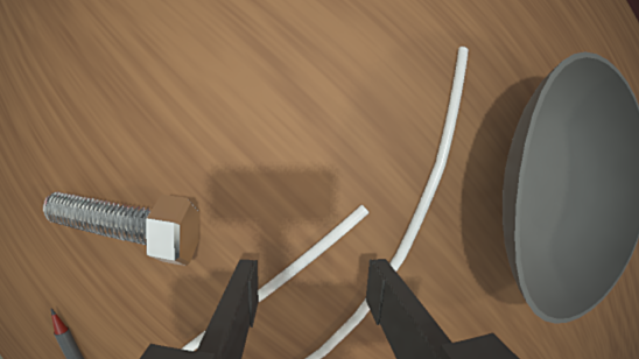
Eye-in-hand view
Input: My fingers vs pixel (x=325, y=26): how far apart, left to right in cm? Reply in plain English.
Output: The lateral offset of pixel (x=325, y=26) from the gripper fingertips is 0.8 centimeters to the right.
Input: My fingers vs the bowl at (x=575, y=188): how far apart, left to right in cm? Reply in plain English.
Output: The lateral offset of the bowl at (x=575, y=188) from the gripper fingertips is 19.0 centimeters to the right.
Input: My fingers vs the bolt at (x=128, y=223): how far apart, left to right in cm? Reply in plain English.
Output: The lateral offset of the bolt at (x=128, y=223) from the gripper fingertips is 9.2 centimeters to the left.
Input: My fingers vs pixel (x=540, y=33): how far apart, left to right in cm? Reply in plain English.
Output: The lateral offset of pixel (x=540, y=33) from the gripper fingertips is 16.3 centimeters to the right.
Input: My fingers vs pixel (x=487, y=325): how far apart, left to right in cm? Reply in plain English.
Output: The lateral offset of pixel (x=487, y=325) from the gripper fingertips is 12.5 centimeters to the right.
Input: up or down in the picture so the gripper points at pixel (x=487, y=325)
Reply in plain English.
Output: Per the wrist feed, pointing the jaws at pixel (x=487, y=325) needs a move down.
